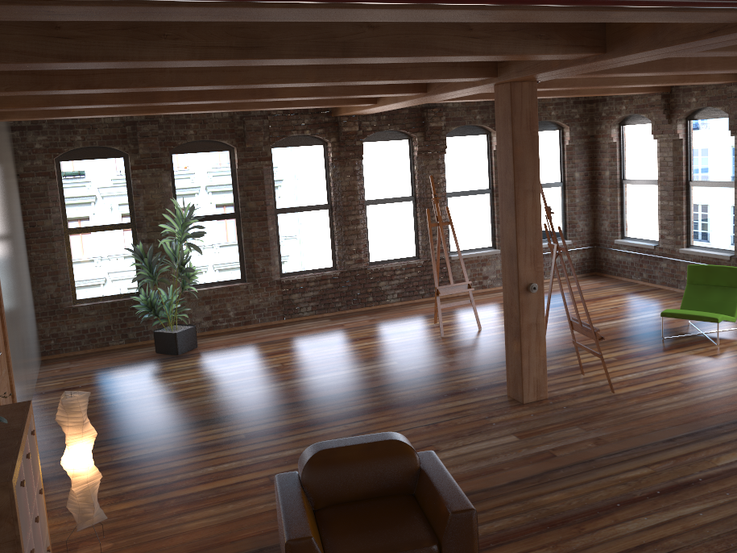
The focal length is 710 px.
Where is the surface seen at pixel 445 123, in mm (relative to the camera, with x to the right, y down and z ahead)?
(1248, -2491, 11527)

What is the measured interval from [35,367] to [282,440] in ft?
13.4

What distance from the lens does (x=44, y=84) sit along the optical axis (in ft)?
16.7

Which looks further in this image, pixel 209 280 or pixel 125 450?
pixel 209 280

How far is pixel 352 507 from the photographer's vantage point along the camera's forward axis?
4.40m

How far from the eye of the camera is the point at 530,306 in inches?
270

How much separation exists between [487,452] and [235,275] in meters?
5.90

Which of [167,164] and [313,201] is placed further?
[313,201]

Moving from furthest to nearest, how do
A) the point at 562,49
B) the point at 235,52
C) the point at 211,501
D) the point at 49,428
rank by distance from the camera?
the point at 49,428, the point at 211,501, the point at 562,49, the point at 235,52

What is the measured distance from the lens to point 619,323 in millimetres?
9657

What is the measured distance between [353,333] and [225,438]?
3.69 m

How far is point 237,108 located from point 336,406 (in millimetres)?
3737

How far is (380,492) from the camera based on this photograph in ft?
14.7

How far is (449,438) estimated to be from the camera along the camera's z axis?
6331 millimetres

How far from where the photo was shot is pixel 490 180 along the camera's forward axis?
12228 mm

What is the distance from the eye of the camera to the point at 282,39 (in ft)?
13.8

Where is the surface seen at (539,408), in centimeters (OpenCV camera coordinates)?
(163, 126, 687)

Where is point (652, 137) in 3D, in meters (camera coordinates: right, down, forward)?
(4.66, -2.29, 11.60)

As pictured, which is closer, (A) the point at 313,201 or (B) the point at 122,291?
(B) the point at 122,291

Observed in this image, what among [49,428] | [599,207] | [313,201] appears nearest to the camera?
[49,428]

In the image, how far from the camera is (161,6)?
258 centimetres

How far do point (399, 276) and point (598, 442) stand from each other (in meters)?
5.97

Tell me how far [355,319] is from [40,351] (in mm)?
4430
